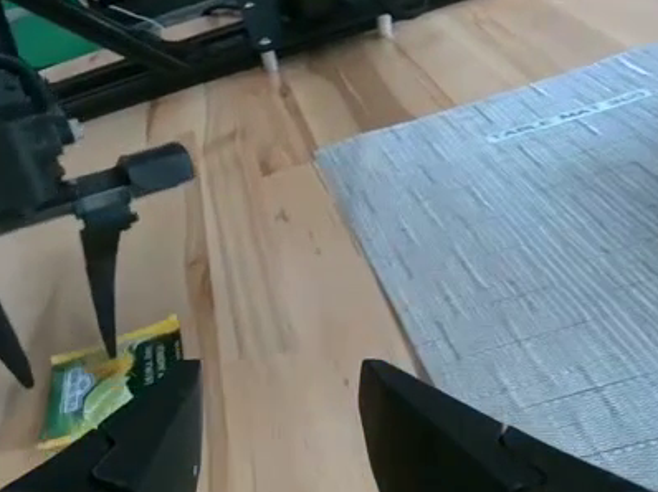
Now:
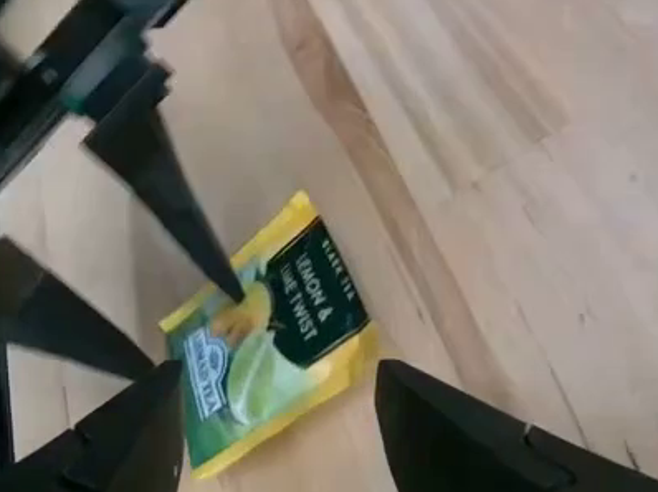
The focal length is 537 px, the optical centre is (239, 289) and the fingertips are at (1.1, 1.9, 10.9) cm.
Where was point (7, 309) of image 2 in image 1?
out of view
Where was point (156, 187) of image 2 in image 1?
[101, 271]
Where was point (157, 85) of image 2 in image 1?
[126, 222]
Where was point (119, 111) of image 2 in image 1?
[101, 225]
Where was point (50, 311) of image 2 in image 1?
out of view
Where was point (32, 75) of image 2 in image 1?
[70, 186]
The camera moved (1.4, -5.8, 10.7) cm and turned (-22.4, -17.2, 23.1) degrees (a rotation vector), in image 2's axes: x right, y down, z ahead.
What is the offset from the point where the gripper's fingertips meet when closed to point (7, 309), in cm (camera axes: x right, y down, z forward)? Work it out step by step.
Match in image 1: out of view, so can't triangulate
Estimated depth ≈ 16.9 cm
Right of the camera = (x - centre x) × depth / focal length = (7 - 239) × 16.9 / 537 = -7.3 cm
Down from the camera = (y - centre y) × depth / focal length = (309 - 289) × 16.9 / 537 = 0.6 cm
Offset = (right, down, depth) - fingertips = (-7.3, 0.6, 16.9) - (1.1, 1.9, 10.9) = (-8.4, -1.3, 6.0) cm
Between the fingers? no
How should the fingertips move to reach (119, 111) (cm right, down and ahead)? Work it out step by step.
Match in image 1: (101, 225)
Lens distortion: small
Without the rotation = (101, 225) rotated by (22.4, 17.2, -23.1) degrees = (197, 36)
Disparity in x = 197 - 119 = 78 px
Pixels from centre = 197 - 239 = -42 px
Depth = (focal length × move right - pixels from centre × move ahead) / disparity = (537 × 1.4 - (-42) × 10.7) / 78 = (751.8 - (-449.4)) / 78 = 1201.2 / 78 = 15.4 cm
Right of the camera = (x - centre x) × depth / focal length = (119 - 239) × 15.4 / 537 = -3.4 cm
Down from the camera = (y - centre y) × depth / focal length = (111 - 289) × 15.4 / 537 = -5.1 cm
Offset = (right, down, depth) - fingertips = (-3.4, -5.1, 15.4) - (1.1, 1.9, 10.9) = (-4.5, -7.0, 4.5) cm
Between the fingers? no
